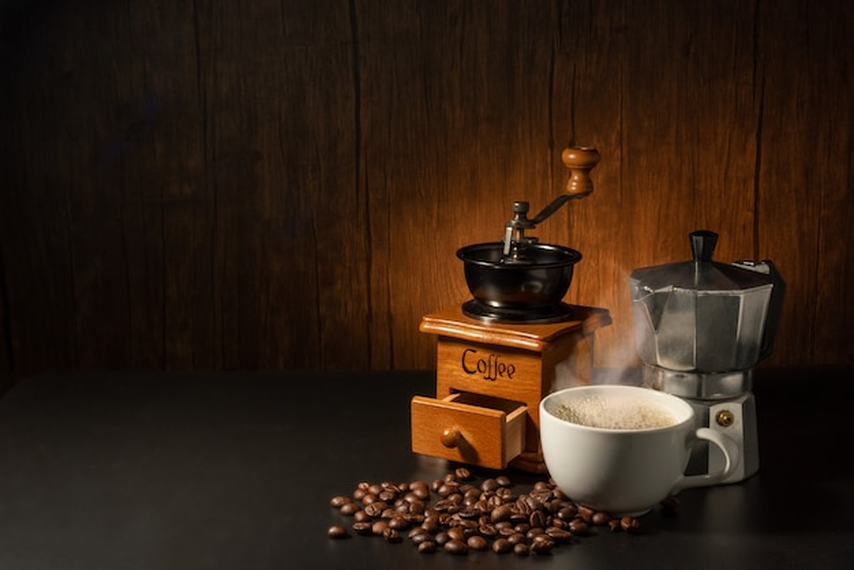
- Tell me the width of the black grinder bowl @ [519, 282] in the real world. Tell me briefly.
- For the black grinder bowl @ [519, 282], the width is 2.7 in.
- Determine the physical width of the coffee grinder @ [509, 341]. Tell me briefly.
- To fit around the coffee grinder @ [509, 341], the fingers should spread 4.5 in.
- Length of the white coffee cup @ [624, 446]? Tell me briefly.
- At its longest, the white coffee cup @ [624, 446] measures roughly 4.7 in.
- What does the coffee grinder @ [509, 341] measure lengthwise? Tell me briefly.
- The length of the coffee grinder @ [509, 341] is about 8.7 in.
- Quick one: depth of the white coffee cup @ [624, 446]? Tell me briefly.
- The depth of the white coffee cup @ [624, 446] is 35.4 in.
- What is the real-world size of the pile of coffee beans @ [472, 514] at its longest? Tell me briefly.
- Tip to tip, the pile of coffee beans @ [472, 514] measures about 8.1 in.
